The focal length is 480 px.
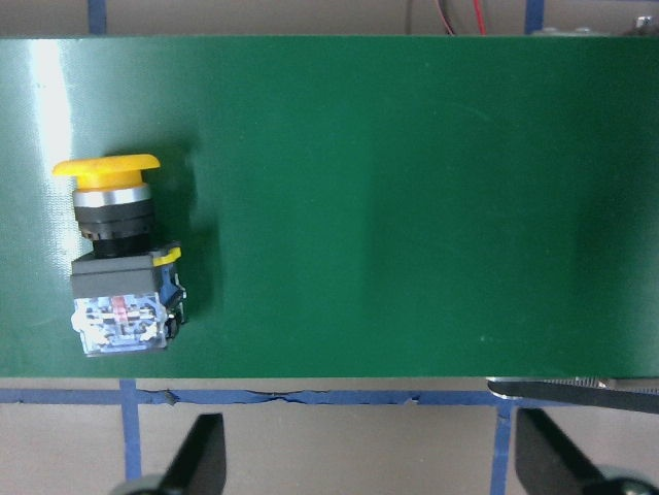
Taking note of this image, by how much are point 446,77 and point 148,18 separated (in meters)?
0.165

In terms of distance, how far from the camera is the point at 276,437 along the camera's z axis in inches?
12.24

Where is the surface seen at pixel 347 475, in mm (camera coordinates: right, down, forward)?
(10, 151, 317)

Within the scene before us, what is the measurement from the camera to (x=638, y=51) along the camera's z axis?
7.86 inches

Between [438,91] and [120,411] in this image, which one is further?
[120,411]

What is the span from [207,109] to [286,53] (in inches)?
1.62

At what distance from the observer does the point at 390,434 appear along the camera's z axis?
311 mm

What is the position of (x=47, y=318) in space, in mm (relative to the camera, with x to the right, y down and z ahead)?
(-130, 32, 219)

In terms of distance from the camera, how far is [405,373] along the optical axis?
8.80 inches

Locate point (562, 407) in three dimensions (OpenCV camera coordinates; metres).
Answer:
(0.149, 0.104, 0.309)

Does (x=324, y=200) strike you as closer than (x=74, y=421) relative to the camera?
Yes

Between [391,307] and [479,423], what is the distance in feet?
0.471

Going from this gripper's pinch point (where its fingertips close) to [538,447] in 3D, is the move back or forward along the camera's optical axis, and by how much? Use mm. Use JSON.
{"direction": "back", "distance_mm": 32}

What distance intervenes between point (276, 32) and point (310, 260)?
0.132 m

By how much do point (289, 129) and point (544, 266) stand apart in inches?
5.07

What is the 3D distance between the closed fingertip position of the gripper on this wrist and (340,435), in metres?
0.164

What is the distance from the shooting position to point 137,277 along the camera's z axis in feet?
0.618

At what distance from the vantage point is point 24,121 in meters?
0.205

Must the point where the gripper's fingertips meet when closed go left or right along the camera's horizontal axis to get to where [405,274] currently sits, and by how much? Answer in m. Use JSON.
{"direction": "right", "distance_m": 0.021}

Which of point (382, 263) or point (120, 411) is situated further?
point (120, 411)

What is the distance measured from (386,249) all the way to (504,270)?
0.054 m

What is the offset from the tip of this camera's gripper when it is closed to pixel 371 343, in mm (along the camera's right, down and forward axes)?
(6, -13, 61)

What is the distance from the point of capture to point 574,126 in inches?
8.11

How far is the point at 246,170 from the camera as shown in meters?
0.209

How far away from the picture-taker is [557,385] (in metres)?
0.252
